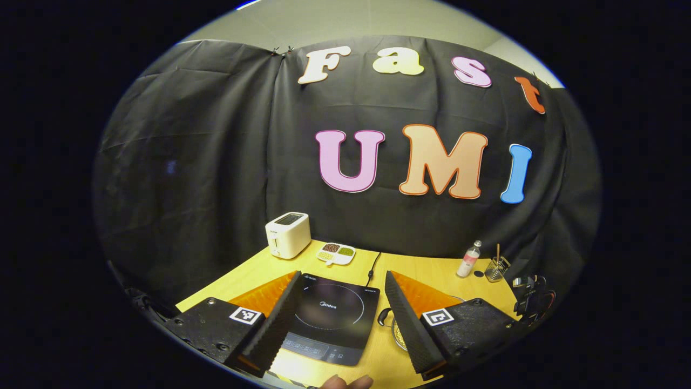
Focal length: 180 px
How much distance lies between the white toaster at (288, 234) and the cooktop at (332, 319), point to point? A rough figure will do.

About 39 cm

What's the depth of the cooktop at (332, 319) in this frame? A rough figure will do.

About 34 cm

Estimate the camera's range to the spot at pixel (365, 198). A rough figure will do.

About 73 cm

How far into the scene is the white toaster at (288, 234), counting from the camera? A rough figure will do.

About 62 cm

